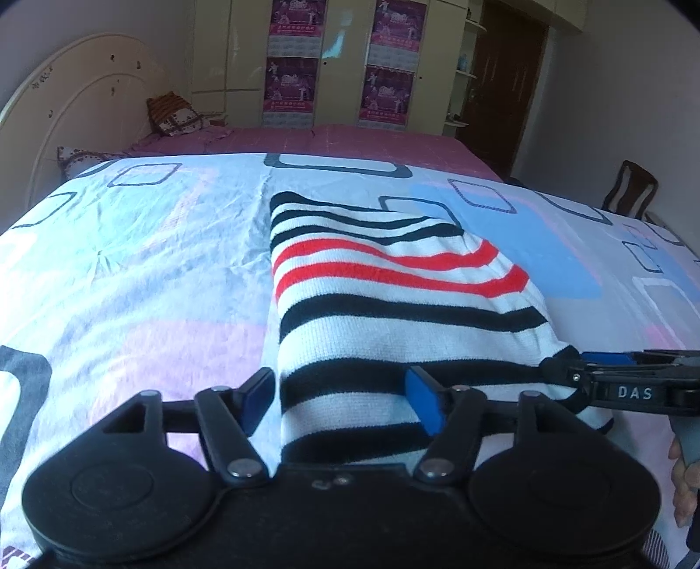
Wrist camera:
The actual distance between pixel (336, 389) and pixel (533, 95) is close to 3.71 m.
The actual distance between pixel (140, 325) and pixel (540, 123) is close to 3.69 m.
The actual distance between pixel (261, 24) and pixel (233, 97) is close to 0.61 m.
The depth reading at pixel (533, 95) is 2.47 m.
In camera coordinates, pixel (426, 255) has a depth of 0.26 m.
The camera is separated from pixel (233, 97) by 1.99 m.
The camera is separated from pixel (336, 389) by 0.15 m.
